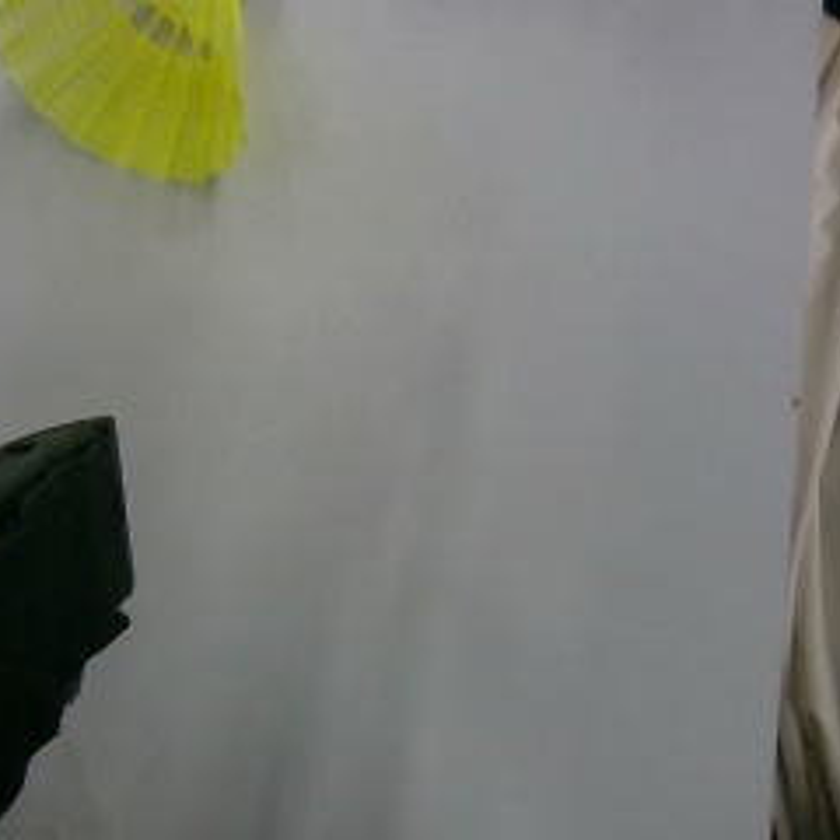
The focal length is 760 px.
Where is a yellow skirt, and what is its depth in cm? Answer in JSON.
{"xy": [131, 82], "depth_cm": 21.0}
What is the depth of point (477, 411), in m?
0.219
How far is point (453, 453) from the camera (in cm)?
21.6
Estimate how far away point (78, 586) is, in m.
0.079
